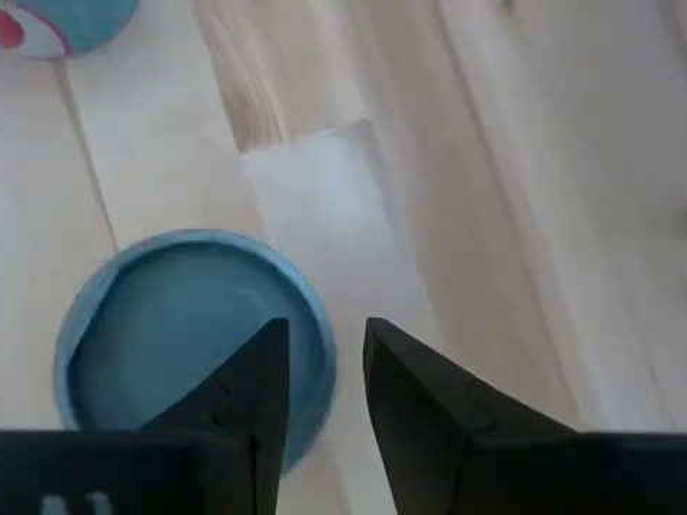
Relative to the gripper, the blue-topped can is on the left.
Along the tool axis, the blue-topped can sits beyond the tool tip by 1.8 inches.
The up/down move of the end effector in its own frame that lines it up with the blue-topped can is 2.8 inches up.
